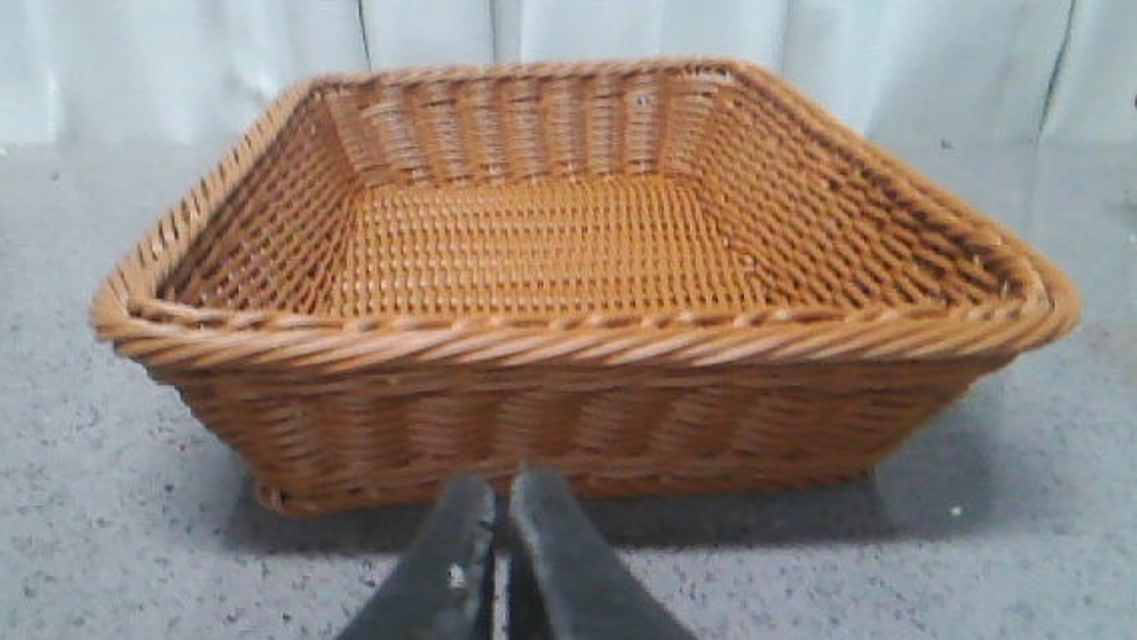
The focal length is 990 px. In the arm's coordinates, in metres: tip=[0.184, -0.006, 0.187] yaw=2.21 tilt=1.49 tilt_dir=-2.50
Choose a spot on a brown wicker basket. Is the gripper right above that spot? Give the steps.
Brown wicker basket: at (576, 342)
Where the gripper would land: below the picture
Offset right in the picture: about 0.020 m
Offset up in the picture: about 0.104 m
Picture right, in the arm's axes = (cos(yaw), sin(yaw)) = (cos(2.21), sin(2.21)) = (-0.597, 0.803)
Picture up, in the arm's axes = (-sin(yaw), cos(yaw)) = (-0.803, -0.597)
Move = offset right * picture right + offset up * picture up = 0.020 * (-0.597, 0.803) + 0.104 * (-0.803, -0.597) = (-0.095, -0.046) m
Goal = tip + move = (0.184, -0.006) + (-0.095, -0.046) = (0.089, -0.052) m
Length of the move = sqrt((-0.095)^2 + (-0.046)^2) = 0.106 m
Lined up (within 0.02 m)? 0.106 >= 0.02, so no
